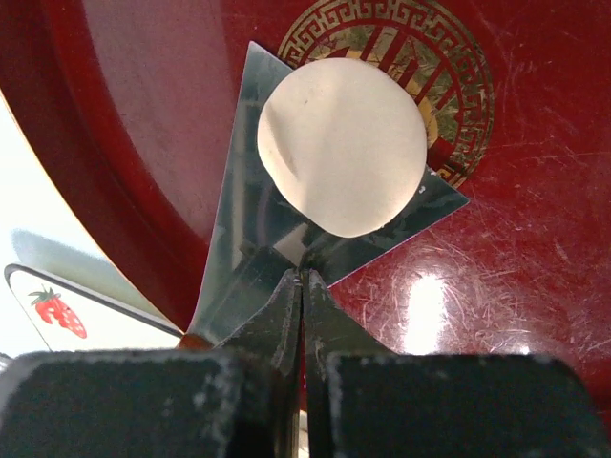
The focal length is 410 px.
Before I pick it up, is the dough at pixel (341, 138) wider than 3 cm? yes
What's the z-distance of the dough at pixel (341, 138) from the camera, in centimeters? Depth: 12.3 cm.
